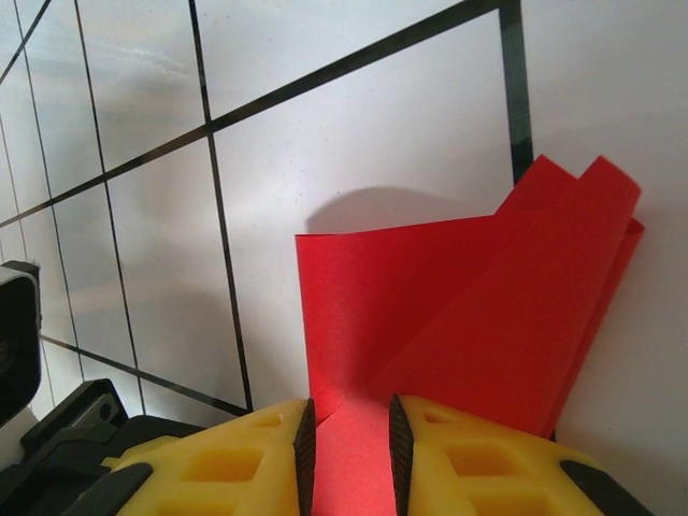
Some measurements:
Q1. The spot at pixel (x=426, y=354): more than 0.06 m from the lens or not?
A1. Yes.

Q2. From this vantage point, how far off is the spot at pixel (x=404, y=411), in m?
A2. Approx. 0.08 m.

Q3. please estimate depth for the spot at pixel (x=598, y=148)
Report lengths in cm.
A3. Approx. 7 cm.

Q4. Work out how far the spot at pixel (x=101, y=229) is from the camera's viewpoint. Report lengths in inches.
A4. Approx. 9 in.

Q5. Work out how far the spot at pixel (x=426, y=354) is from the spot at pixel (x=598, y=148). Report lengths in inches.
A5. Approx. 2 in.

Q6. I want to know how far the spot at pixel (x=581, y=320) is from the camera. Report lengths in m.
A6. Approx. 0.07 m.

